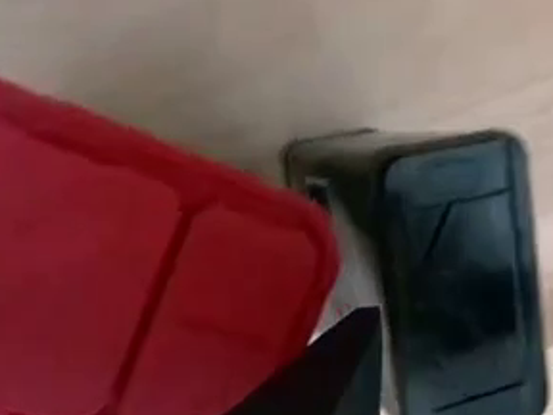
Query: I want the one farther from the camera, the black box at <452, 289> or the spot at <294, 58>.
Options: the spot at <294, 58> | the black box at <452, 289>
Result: the spot at <294, 58>
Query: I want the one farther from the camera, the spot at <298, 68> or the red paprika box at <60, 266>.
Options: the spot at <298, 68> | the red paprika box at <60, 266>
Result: the spot at <298, 68>
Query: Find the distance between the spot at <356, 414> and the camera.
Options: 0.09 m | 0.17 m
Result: 0.09 m
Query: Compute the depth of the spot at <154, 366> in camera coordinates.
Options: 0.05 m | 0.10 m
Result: 0.10 m
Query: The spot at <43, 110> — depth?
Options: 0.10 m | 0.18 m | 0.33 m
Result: 0.10 m
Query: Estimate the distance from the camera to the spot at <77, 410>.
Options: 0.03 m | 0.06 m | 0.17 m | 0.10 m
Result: 0.10 m
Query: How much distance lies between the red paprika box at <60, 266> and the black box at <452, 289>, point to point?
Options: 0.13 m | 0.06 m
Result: 0.06 m
